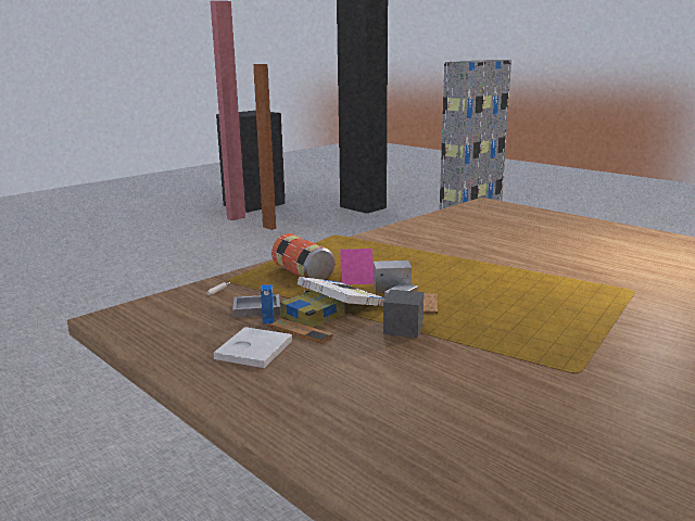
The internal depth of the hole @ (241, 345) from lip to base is 0.003m.
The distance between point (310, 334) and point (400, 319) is 0.133m.
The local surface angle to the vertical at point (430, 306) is 88°.
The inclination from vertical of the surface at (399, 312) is 0°.
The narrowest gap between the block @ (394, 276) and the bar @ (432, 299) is 0.023m.
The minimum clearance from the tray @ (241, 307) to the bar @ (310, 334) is 0.031m.
